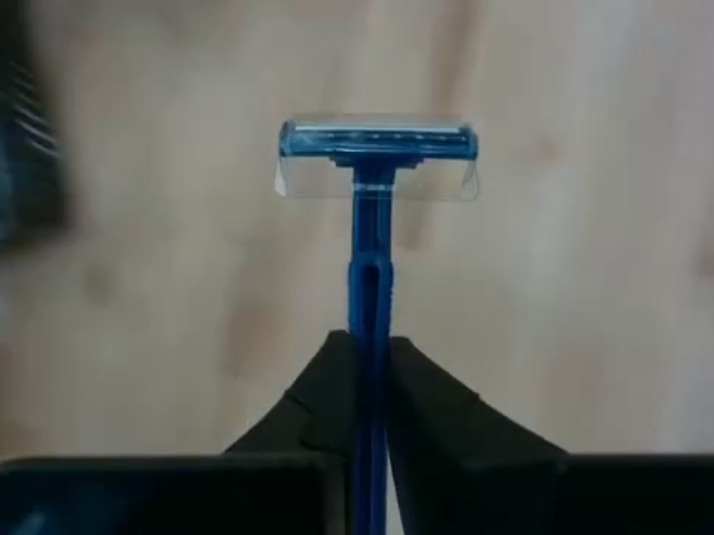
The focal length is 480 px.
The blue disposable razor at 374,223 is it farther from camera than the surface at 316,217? No
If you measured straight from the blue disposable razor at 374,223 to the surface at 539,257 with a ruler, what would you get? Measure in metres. About 0.095 m apart.
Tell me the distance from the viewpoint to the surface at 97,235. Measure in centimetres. About 19.6 cm.
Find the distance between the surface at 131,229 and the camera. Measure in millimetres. It's about 194 mm away.
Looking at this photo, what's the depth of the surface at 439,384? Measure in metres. Maybe 0.081 m.
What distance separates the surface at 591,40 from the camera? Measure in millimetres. Maybe 172 mm.
